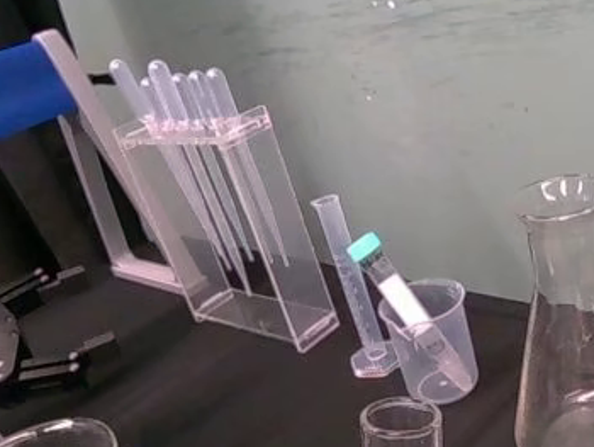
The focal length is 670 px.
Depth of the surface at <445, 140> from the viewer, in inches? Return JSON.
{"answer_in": 32.9}
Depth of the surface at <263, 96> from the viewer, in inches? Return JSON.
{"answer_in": 42.8}
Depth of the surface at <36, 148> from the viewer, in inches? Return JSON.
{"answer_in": 36.3}
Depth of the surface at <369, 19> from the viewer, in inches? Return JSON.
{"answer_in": 33.3}
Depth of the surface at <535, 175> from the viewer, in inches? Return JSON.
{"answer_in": 29.6}
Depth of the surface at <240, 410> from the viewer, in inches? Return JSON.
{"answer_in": 19.1}
